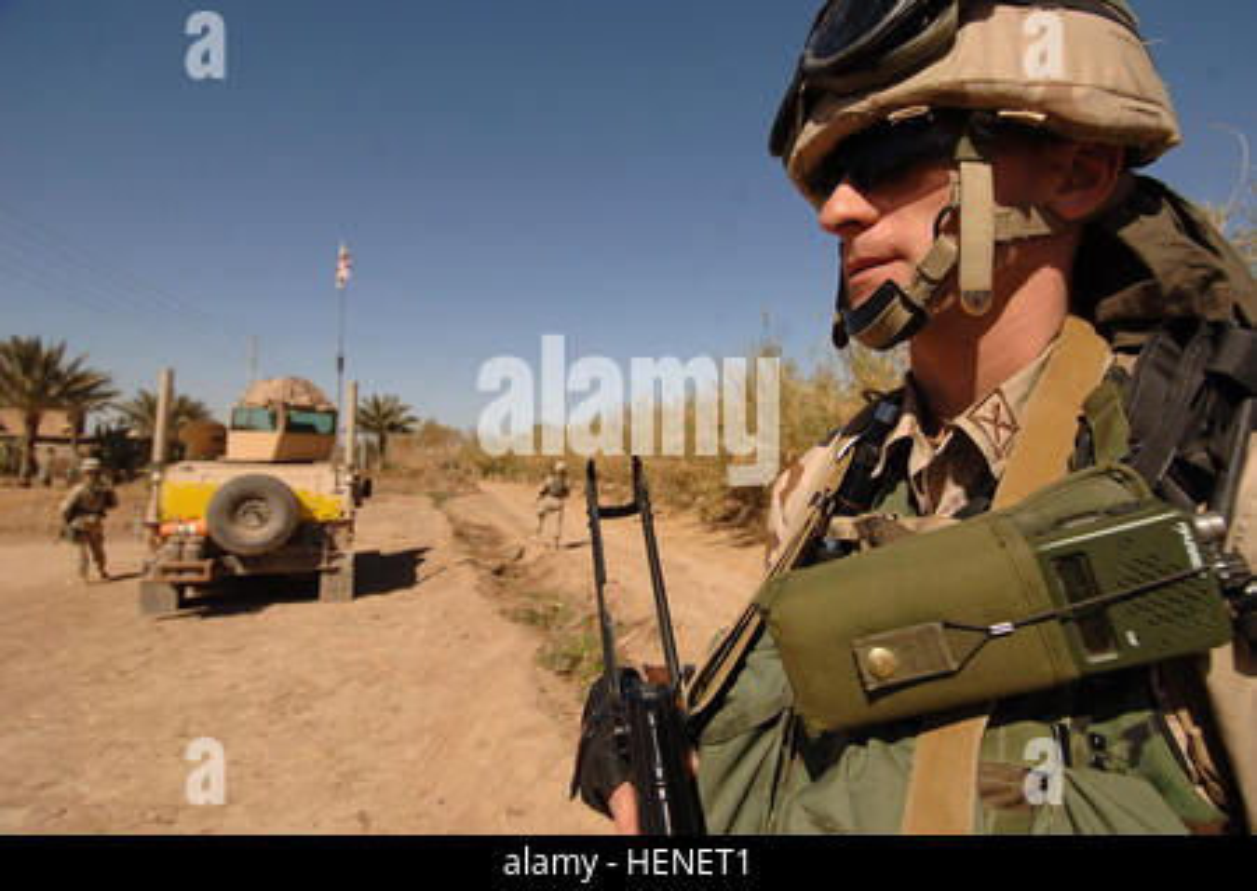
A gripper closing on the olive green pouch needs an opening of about 90 mm.
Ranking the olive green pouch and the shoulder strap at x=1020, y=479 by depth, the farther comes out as the shoulder strap.
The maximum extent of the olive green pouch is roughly 228 mm.
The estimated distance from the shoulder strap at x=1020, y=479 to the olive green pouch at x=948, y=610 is 125 mm.
